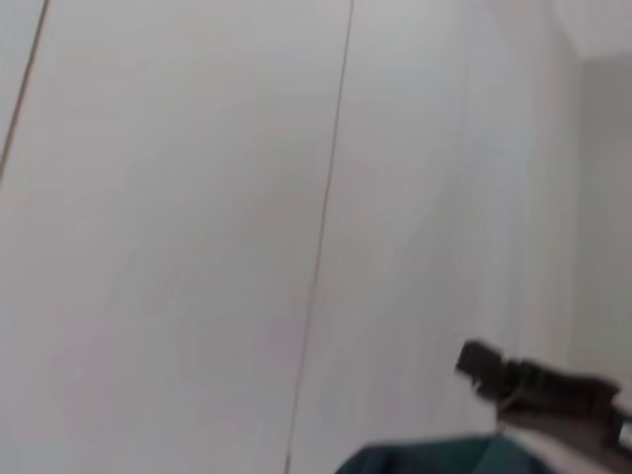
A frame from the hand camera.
camera depth of the surface at (x=124, y=363) (meters):
0.52
distance the surface at (x=36, y=171) to the surface at (x=510, y=27) (meters):
1.10
nearest to cam (the surface at (x=118, y=69)|the surface at (x=506, y=60)):
surface at (x=118, y=69)
true distance the surface at (x=96, y=407) to the surface at (x=118, y=69) (meters):
0.28
the surface at (x=36, y=171) range from camera (meters):
0.46
